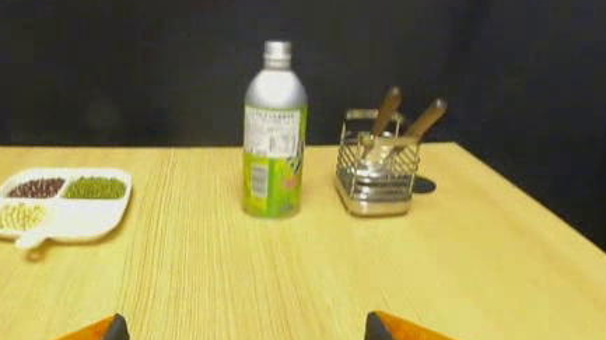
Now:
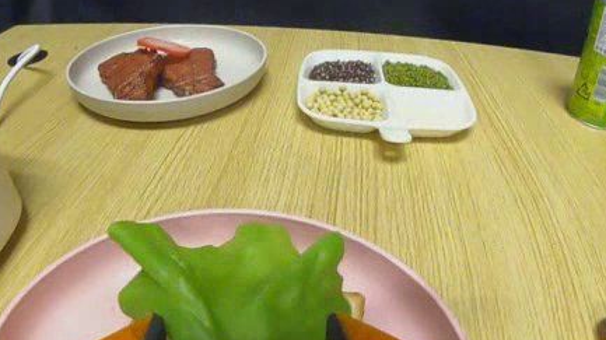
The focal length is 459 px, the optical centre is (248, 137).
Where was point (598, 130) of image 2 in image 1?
[265, 222]
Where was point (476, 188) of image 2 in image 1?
[90, 283]
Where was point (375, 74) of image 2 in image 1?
[60, 189]
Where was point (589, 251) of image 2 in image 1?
[168, 338]
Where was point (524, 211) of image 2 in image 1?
[120, 303]
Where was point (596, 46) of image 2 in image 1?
[246, 145]
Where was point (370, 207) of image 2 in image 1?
out of view
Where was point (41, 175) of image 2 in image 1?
out of view
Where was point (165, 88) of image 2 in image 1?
out of view
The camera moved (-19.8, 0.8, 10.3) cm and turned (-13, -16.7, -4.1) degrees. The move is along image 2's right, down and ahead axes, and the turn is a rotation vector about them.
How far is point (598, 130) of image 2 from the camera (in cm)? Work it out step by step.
Same point in image 1: (265, 222)
Lens distortion: too large to triangulate
Depth ≈ 37.2 cm
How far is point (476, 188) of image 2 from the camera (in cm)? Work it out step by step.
Same point in image 1: (90, 283)
Lens distortion: too large to triangulate
Depth ≈ 30.6 cm
